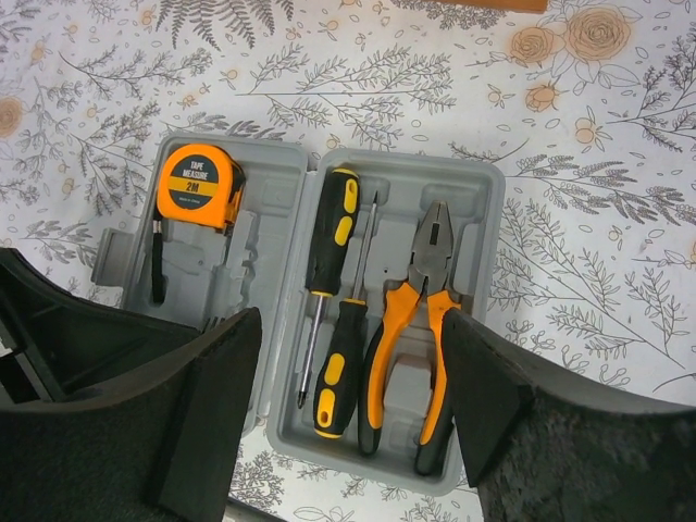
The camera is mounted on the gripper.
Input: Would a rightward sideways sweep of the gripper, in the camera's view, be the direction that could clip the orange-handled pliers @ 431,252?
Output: yes
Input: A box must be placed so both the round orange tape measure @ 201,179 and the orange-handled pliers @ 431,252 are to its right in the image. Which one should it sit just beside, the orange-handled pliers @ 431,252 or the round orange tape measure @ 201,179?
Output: the round orange tape measure
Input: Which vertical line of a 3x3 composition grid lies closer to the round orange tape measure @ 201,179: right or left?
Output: left
